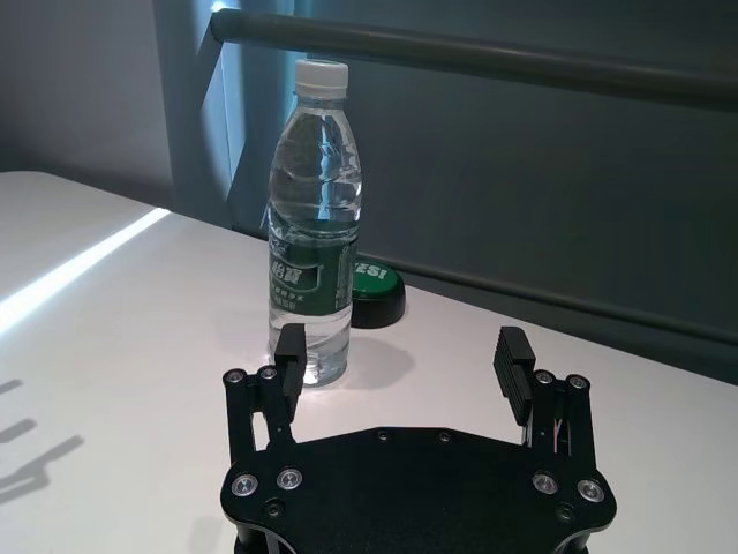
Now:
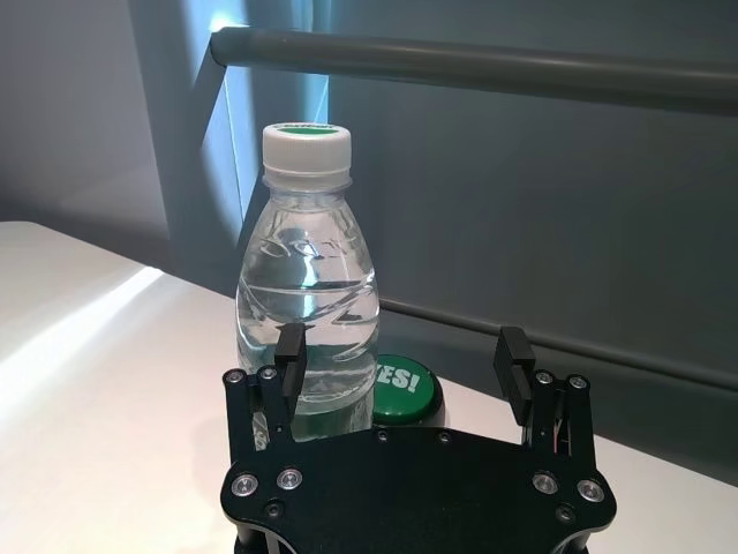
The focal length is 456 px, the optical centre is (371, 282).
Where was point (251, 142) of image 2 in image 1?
[241, 111]
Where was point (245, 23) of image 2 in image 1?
[238, 7]
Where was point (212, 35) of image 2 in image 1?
[213, 14]
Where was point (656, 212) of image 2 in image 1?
[582, 185]
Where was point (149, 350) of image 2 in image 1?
[171, 260]
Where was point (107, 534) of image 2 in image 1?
[165, 359]
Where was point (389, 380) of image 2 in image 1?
[364, 271]
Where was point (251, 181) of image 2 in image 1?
[240, 145]
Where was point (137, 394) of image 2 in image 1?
[168, 286]
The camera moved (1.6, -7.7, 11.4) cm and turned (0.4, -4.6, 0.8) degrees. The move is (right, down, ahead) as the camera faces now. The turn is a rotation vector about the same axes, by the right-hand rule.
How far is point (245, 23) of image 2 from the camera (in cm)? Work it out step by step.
In image 1: (238, 7)
Lens distortion: small
Without the rotation = (238, 7) rotated by (-0.4, 4.6, -0.8) degrees = (274, 18)
Shift in x = 274 - 245 = 29 px
Pixels from centre = 274 - 371 = -97 px
Depth = (focal length * move right - pixels from centre * move ahead) / shift = (456 * 1.6 - (-97) * 11.4) / 29 = (729.6 - (-1105.8)) / 29 = 1835.4 / 29 = 63.3 cm
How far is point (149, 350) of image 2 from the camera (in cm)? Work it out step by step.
In image 1: (171, 260)
Lens distortion: small
Without the rotation = (171, 260) rotated by (-0.4, 4.6, -0.8) degrees = (213, 266)
Shift in y = 266 - 350 = -84 px
Pixels from centre = 266 - 282 = -16 px
Depth = (focal length * move down - pixels from centre * move ahead) / shift = (456 * (-7.7) - (-16) * 11.4) / (-84) = (-3511.2 - (-182.4)) / (-84) = -3328.8 / (-84) = 39.6 cm
